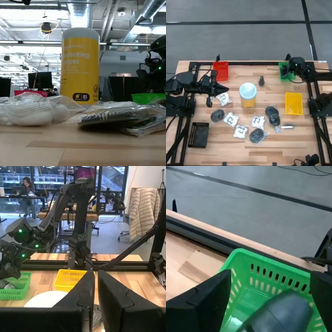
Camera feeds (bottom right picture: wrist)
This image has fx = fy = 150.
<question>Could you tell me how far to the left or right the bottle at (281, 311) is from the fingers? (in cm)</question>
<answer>1.1 cm to the right to line up with the bottle at (281, 311).</answer>
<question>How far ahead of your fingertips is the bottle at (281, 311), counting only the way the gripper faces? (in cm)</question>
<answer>Approx. 0.6 cm.</answer>
